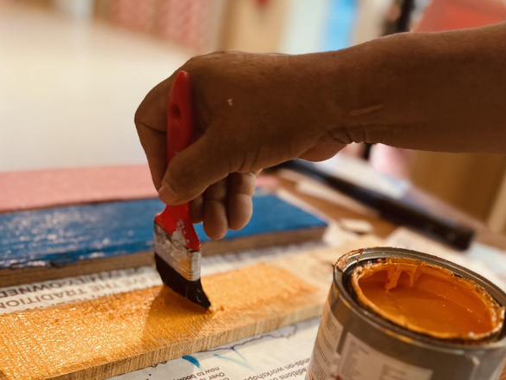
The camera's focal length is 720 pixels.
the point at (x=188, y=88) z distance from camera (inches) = 18.3
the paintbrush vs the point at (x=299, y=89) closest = point at (x=299, y=89)
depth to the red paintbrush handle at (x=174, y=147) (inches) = 19.3
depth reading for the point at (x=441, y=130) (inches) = 17.7
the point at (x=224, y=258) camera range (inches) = 27.2
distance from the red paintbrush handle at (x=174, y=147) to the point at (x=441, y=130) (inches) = 6.9
